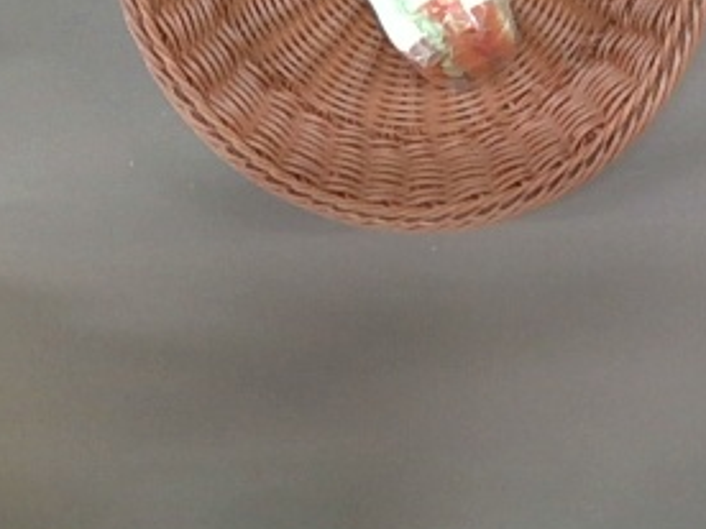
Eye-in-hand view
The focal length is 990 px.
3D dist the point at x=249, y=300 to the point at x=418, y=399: 11.8 cm.
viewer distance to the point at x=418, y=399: 60.5 cm.
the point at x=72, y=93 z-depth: 56.8 cm.
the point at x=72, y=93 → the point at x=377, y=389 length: 24.5 cm.
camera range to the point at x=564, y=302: 57.2 cm.
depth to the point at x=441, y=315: 58.4 cm.
